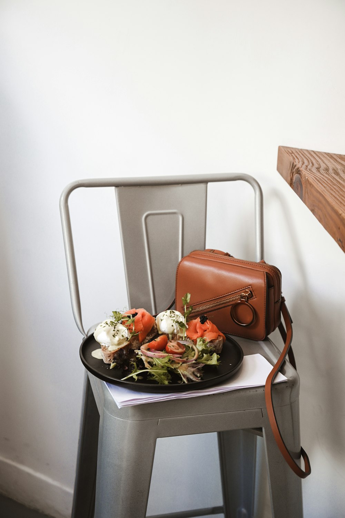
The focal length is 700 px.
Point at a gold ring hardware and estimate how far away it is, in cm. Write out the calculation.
Pixel: (243, 302)
Edges: (242, 326), (245, 293)
Size in pixels = √((245 - 242)² + (326 - 293)²) = 33 px
Real size ≈ 5.8 cm
Distance = focal length × real size / size in pixels = 700 × 5.8 / 33 = 123.0 cm
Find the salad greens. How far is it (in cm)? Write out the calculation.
Pixel: (174, 366)
Edges: (122, 378), (218, 356)
Size in pixels = √((218 - 122)² + (378 - 356)²) = 98 px
Real size ≈ 15.2 cm
Distance = focal length × real size / size in pixels = 700 × 15.2 / 98 = 108.6 cm
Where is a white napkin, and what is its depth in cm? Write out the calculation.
Pixel: (239, 381)
Edges: (115, 401), (283, 374)
Size in pixels = √((283 - 115)² + (401 - 374)²) = 170 px
Real size ≈ 26.4 cm
Distance = focal length × real size / size in pixels = 700 × 26.4 / 170 = 108.7 cm
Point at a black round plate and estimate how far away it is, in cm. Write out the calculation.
Pixel: (151, 386)
Edges: (84, 365), (237, 368)
Size in pixels = √((237 - 84)² + (368 - 365)²) = 153 px
Real size ≈ 24.0 cm
Distance = focal length × real size / size in pixels = 700 × 24.0 / 153 = 109.8 cm
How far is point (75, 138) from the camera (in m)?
1.62
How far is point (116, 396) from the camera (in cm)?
104.7
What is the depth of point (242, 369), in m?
1.14
